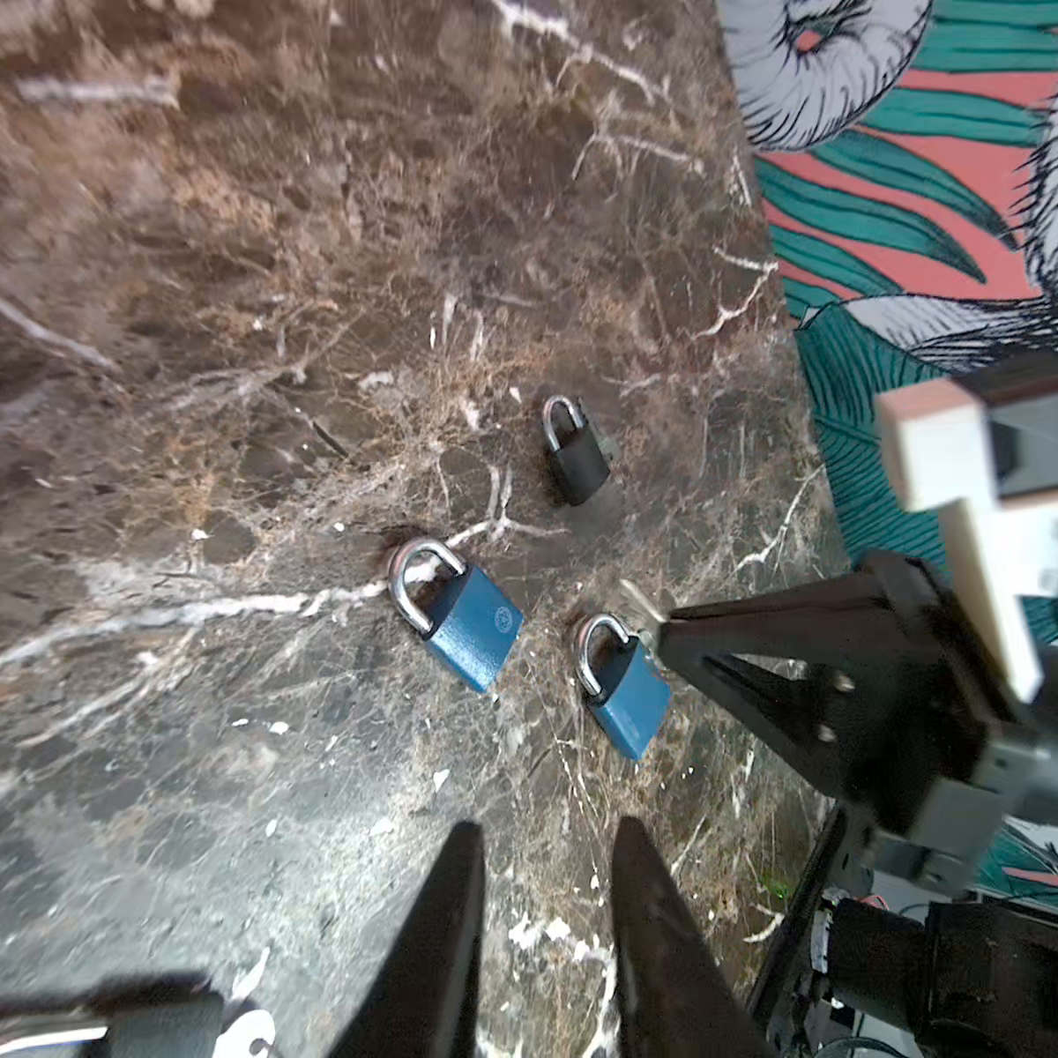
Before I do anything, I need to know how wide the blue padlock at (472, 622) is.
roughly 3.4 centimetres
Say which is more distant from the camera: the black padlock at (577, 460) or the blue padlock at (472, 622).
The black padlock, it's more distant.
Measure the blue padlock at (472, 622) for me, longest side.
close to 6.3 centimetres
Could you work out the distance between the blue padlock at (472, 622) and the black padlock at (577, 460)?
Around 9.9 centimetres.
